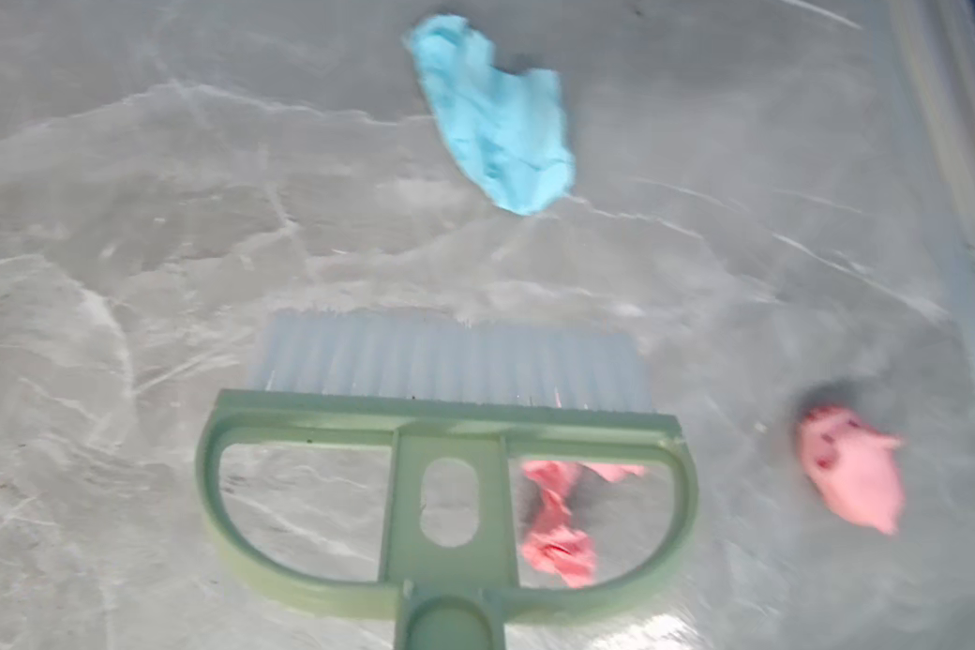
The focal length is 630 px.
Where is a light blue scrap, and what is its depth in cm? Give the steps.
Position in the image: (500, 114)
Edge pixels: (441, 132), (559, 84)
Apparent span = sqrt((559 - 441)**2 + (132 - 84)**2) = 127 px
True span ~ 5.5 cm
Distance from the camera = focal length * true span / apparent span = 630 * 5.5 / 127 = 27.3 cm
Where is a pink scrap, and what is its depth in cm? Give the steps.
Position in the image: (849, 462)
Edge pixels: (836, 513), (864, 422)
Apparent span = sqrt((864 - 836)**2 + (513 - 422)**2) = 95 px
True span ~ 3.7 cm
Distance from the camera = focal length * true span / apparent span = 630 * 3.7 / 95 = 24.5 cm
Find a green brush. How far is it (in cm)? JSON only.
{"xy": [418, 396], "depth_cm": 14.7}
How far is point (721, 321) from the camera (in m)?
0.285
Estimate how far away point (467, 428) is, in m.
0.138
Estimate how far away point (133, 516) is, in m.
0.301
